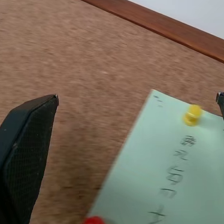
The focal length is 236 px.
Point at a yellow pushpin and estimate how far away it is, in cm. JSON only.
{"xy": [192, 115], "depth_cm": 11.1}
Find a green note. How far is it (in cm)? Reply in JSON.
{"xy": [177, 173], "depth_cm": 10.3}
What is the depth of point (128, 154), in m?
0.108
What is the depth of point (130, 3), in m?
0.172
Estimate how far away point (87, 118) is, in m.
0.118
